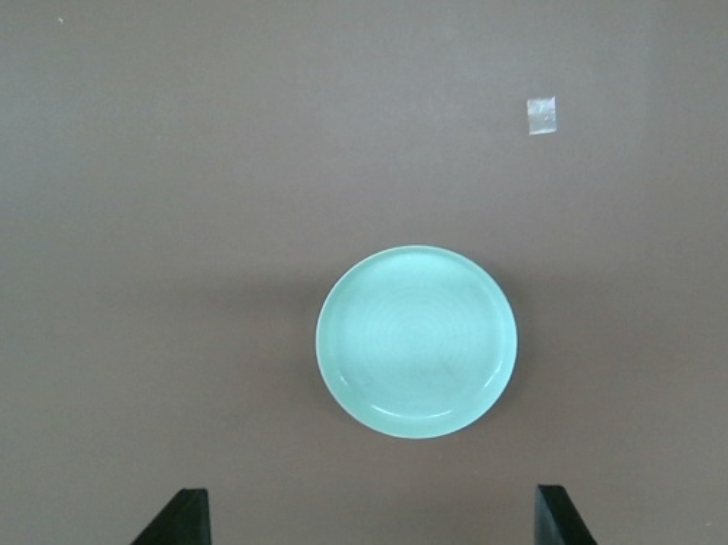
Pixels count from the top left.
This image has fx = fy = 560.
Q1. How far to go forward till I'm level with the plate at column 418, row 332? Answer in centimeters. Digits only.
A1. 35.8

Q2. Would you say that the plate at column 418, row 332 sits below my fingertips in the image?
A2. no

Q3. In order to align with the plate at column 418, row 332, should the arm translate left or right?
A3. right

